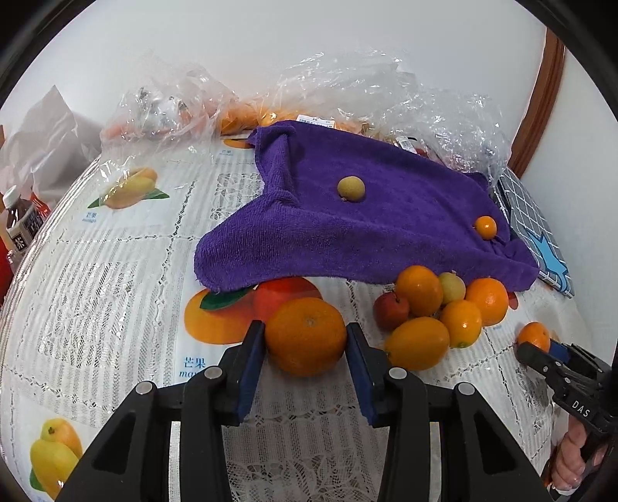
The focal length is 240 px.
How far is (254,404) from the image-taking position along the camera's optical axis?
10.0 centimetres

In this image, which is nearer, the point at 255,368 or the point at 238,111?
the point at 255,368

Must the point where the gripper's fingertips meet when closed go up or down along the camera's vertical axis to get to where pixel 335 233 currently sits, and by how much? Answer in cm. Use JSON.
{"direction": "up", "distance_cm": 5.6}

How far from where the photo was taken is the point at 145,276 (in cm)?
12.8

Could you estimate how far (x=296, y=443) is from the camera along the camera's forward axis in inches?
3.57

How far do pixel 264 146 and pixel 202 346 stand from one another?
0.196 meters

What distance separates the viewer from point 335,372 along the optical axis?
119 mm

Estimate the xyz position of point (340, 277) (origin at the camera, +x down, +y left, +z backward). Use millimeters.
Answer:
(7, -24, -160)

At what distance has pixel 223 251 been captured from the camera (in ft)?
0.435

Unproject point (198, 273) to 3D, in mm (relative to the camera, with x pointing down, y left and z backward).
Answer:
(4, 62, -129)

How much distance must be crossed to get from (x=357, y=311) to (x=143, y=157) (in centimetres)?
26.0

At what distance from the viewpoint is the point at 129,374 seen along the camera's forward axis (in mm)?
90

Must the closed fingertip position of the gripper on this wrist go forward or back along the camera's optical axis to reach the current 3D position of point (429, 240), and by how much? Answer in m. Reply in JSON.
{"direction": "forward", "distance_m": 0.022}

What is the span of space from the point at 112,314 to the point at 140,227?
0.254 ft

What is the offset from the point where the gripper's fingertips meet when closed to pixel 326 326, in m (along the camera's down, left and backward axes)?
(-0.008, -0.010, 0.025)

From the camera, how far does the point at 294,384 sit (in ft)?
0.361

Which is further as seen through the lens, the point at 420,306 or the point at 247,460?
the point at 420,306

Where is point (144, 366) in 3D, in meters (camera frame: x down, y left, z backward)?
(0.052, 0.084, -0.095)

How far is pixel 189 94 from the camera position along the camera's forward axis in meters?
0.209

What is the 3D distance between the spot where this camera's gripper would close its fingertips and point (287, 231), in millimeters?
57

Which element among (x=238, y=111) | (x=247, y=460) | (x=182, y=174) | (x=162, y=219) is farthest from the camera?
(x=238, y=111)

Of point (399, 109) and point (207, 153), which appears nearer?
point (207, 153)

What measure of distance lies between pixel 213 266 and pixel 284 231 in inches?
1.83

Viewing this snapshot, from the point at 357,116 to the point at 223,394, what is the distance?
41.5cm

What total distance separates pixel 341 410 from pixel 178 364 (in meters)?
0.087

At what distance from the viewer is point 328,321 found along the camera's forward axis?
10.7cm

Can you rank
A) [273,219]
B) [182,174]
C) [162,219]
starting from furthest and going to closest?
[182,174], [162,219], [273,219]
